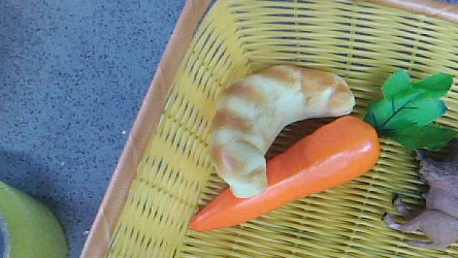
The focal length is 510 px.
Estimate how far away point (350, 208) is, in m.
0.36
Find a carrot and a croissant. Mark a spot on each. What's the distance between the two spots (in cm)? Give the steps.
Carrot: at (341, 150), depth ≈ 33.5 cm
Croissant: at (277, 96), depth ≈ 34.0 cm
Difference across the image ≈ 5.6 cm
Depth difference = 34.0 - 33.5 = 0.5 cm
Straight-line distance = √(difference across the image² + depth difference²) = √(5.6² + 0.5²) = 5.6 cm
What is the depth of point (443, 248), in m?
0.35
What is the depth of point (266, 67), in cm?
38.0
